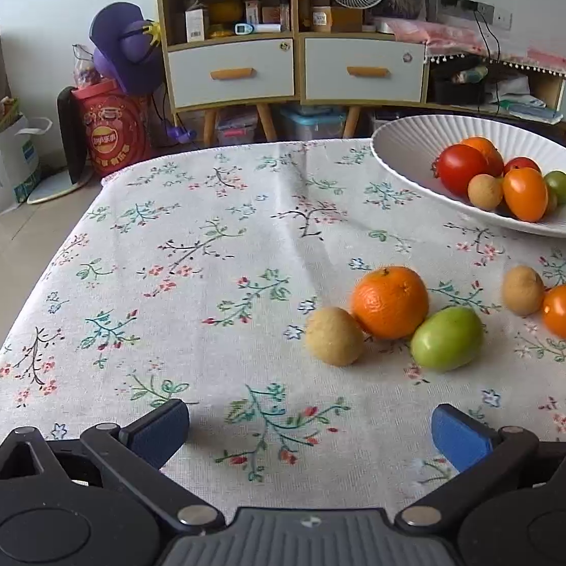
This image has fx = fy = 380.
What would you say the width of the round tan-brown fruit @ 334,339 is?
approximately 25mm
